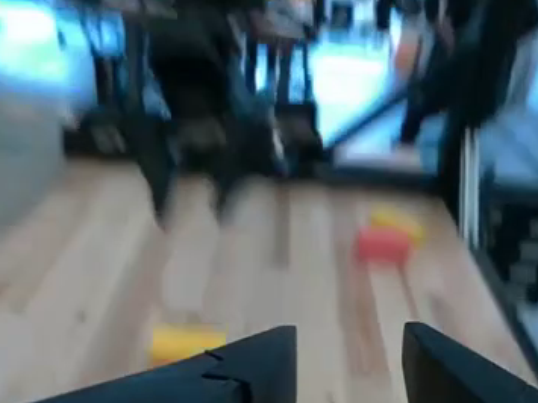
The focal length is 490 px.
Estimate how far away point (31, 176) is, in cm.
57.7
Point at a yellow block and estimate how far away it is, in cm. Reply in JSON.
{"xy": [387, 217], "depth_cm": 65.2}
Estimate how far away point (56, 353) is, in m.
0.405
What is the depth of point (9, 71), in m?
3.099
